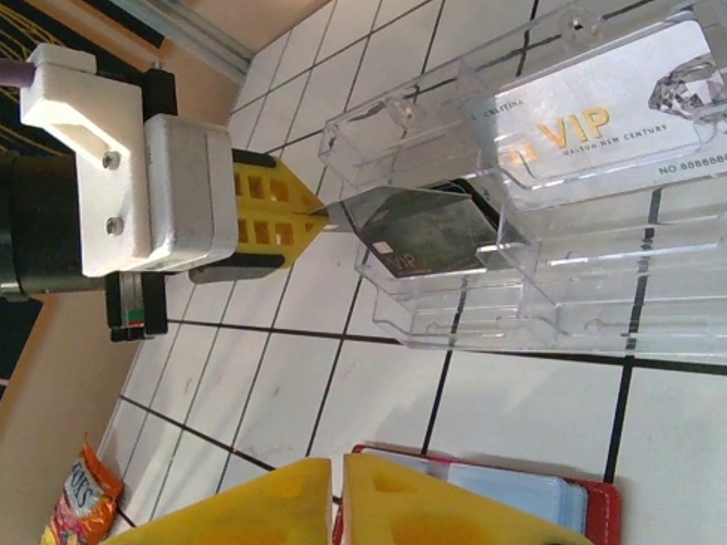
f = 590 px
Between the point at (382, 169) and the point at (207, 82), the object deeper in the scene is the point at (207, 82).
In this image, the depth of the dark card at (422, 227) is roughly 29.5cm.
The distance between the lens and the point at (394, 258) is 33.1cm.
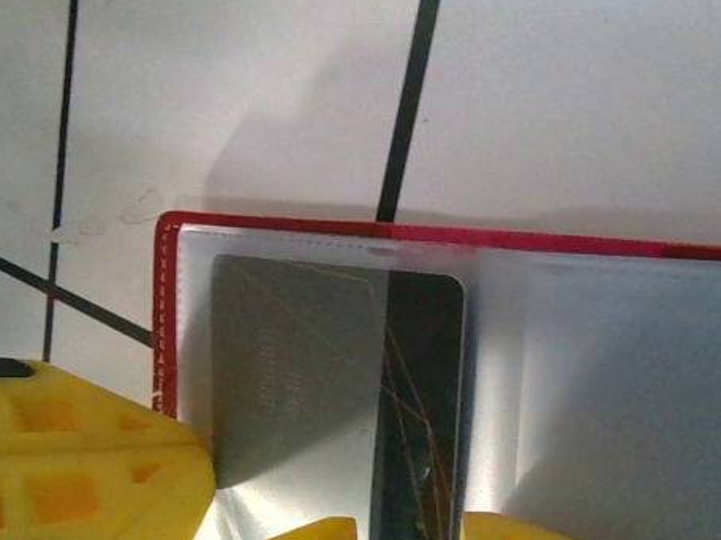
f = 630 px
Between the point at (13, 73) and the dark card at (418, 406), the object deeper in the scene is the point at (13, 73).
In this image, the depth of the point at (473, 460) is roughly 9.9cm.
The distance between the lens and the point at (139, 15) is 14.5cm.
